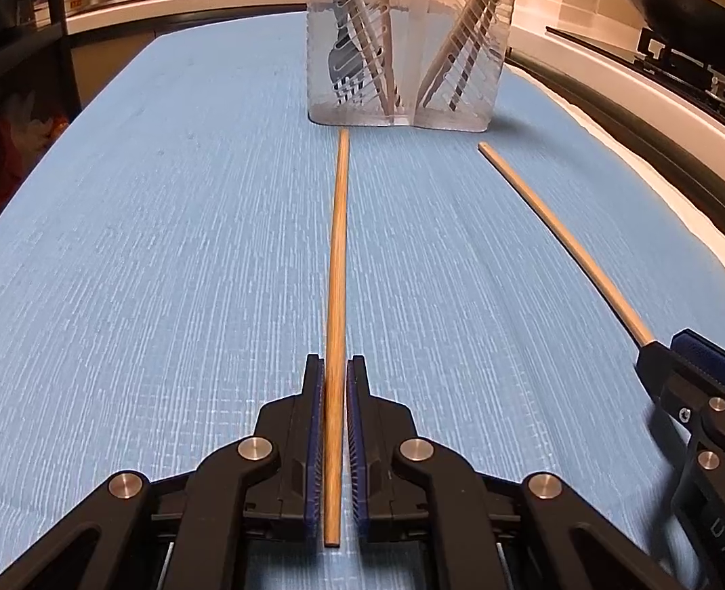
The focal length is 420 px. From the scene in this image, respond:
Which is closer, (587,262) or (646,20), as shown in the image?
(587,262)

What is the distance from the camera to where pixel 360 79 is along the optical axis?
260mm

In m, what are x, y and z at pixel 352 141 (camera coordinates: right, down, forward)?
(-0.006, -0.100, 0.260)

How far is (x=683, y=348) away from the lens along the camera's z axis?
0.133 metres

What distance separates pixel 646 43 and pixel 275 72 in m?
0.692

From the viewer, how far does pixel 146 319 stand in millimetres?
142

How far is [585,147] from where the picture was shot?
299mm

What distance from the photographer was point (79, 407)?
112mm

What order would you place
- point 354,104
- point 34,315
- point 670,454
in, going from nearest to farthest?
point 670,454 < point 34,315 < point 354,104

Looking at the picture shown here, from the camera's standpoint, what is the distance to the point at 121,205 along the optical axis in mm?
193

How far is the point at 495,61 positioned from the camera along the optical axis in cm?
26.0

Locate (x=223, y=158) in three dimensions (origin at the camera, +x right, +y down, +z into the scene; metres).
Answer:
(-0.084, -0.082, 0.233)

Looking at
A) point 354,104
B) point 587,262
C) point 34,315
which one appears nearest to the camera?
point 34,315

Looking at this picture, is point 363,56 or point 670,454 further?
point 363,56

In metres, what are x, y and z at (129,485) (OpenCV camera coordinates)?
(-0.042, 0.036, 0.062)

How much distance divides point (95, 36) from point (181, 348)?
0.938 metres

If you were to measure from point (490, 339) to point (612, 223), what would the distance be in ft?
0.446

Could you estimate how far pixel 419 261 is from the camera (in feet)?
0.585

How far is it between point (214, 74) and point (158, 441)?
0.380 m

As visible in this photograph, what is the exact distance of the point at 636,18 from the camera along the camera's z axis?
0.746 metres

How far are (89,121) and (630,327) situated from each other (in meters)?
0.403

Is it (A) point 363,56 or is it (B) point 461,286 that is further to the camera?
(A) point 363,56

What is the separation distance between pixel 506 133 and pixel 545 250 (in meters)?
0.147
